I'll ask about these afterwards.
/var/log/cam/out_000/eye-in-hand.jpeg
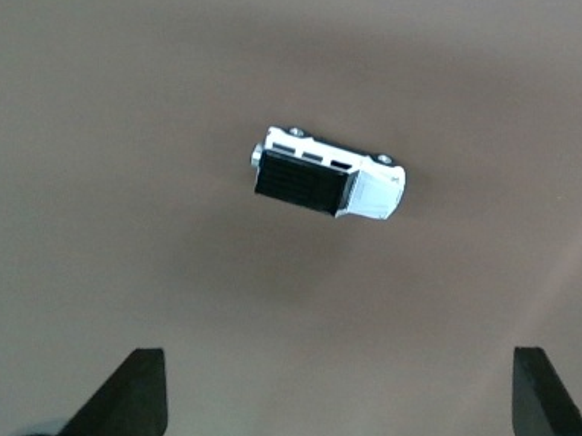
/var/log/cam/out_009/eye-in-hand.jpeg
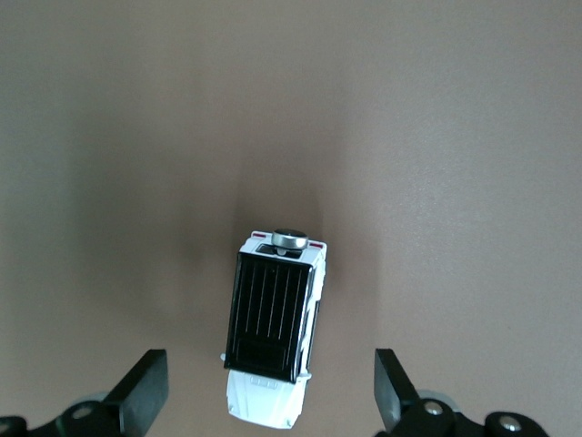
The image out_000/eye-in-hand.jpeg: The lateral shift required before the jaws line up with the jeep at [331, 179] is 3 centimetres left.
